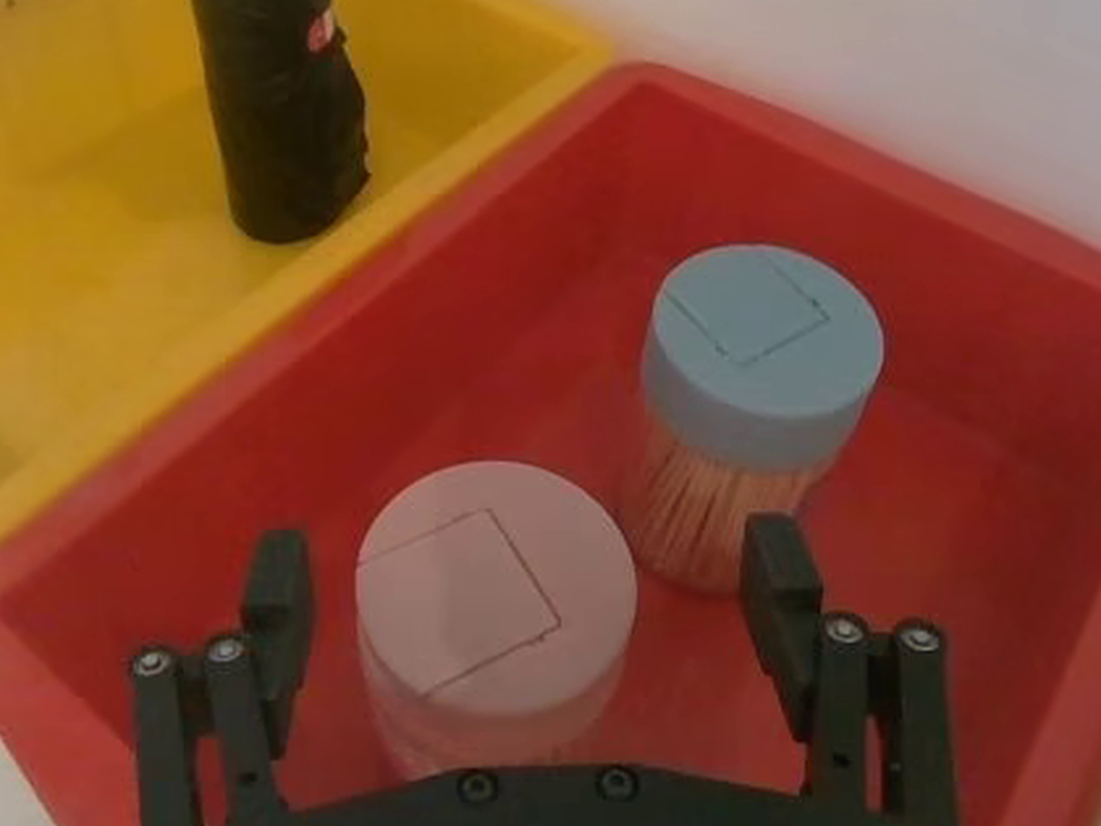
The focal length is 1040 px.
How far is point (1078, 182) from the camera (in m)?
0.277
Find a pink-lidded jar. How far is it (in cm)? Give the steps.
Pixel: (494, 607)
Opposite edges: (357, 621), (637, 598)
Size in pixels = sqrt((637 - 357)**2 + (621 - 598)**2) = 281 px
Actual size ~ 4.8 cm
Depth = focal length * actual size / size in pixels = 1040 * 4.8 / 281 = 17.8 cm
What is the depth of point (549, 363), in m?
0.322
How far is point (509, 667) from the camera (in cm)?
17.1
